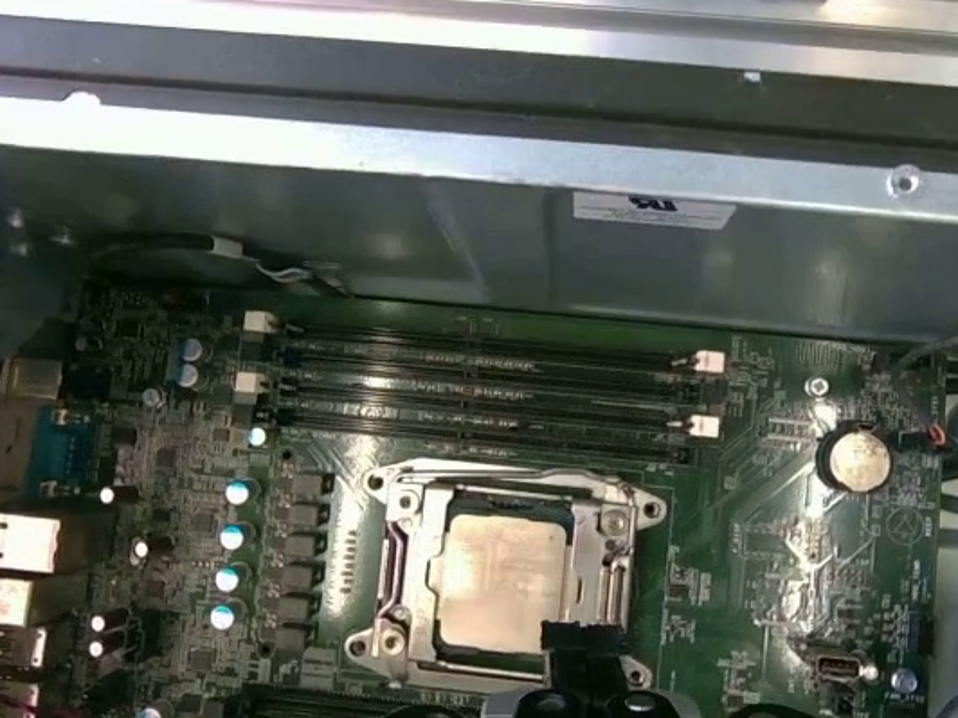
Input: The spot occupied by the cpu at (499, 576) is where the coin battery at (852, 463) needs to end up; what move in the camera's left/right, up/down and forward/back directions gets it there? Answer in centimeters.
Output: Left by 11.7 centimetres; down by 3.7 centimetres; back by 0.1 centimetres.
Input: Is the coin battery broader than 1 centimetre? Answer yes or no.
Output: Yes.
